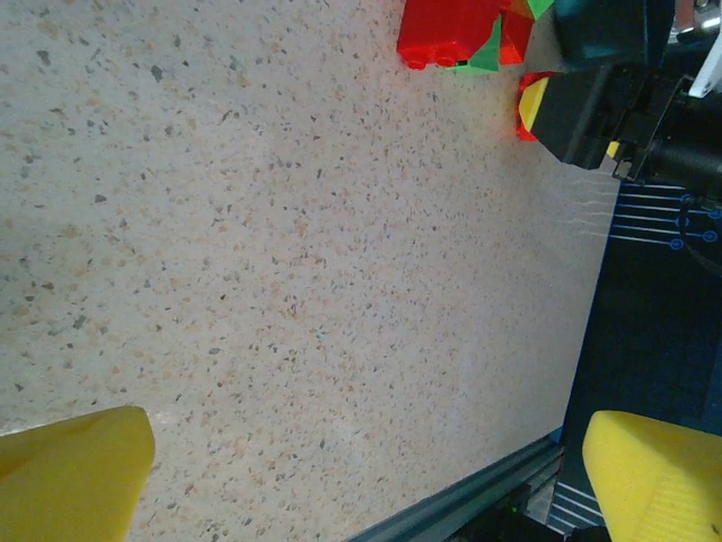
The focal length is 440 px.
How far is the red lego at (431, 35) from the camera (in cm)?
20.8
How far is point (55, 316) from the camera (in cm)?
11.8
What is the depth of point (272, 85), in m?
0.16
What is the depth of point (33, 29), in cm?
10.3
